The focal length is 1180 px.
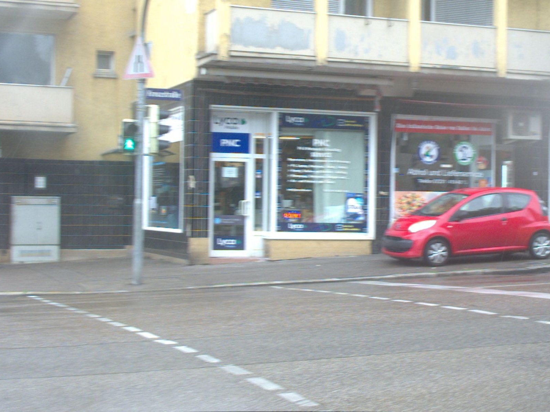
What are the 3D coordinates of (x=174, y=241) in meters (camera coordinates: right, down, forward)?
(-2.25, 0.79, 26.30)

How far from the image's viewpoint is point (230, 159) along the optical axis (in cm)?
2493

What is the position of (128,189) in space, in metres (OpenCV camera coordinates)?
(-3.70, -0.41, 29.71)

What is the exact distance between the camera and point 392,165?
25.7 m

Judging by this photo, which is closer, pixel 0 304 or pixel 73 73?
pixel 0 304

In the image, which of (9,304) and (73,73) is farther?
(73,73)

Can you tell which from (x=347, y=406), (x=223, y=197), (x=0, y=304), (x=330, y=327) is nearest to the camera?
(x=347, y=406)

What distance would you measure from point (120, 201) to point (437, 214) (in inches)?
382

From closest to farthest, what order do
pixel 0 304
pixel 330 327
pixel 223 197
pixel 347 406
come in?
pixel 347 406, pixel 330 327, pixel 0 304, pixel 223 197

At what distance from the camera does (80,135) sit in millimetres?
29337

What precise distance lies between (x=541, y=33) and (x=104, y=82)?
35.7ft

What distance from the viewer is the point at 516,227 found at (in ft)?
76.0

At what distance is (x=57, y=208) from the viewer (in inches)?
1134

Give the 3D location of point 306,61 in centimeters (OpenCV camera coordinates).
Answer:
(62, -284, 2335)

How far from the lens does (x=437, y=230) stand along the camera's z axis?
2270cm

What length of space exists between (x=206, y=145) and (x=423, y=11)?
5245 mm

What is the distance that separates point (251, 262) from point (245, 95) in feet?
11.4

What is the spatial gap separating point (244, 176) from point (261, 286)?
16.1 feet

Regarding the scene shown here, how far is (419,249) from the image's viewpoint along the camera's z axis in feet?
74.8

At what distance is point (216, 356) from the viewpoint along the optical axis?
34.4ft

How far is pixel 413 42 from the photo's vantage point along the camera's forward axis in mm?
24173

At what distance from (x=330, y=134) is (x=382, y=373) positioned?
1624 centimetres

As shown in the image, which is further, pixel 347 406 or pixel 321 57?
pixel 321 57
